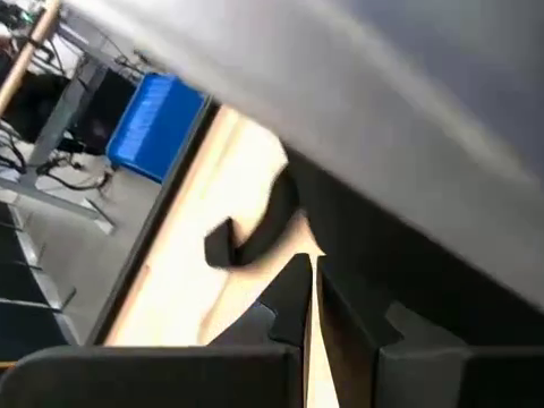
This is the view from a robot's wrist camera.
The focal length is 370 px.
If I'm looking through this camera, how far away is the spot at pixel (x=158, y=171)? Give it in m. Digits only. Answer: 1.59
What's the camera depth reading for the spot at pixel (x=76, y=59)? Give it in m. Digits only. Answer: 2.49
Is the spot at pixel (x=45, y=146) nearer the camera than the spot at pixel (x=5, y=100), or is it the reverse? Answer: spot at pixel (x=5, y=100)
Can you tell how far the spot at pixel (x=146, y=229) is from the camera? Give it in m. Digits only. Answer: 0.57
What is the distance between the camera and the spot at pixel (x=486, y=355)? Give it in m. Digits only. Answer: 0.03
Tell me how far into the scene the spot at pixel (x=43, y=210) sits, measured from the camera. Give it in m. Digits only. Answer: 3.64
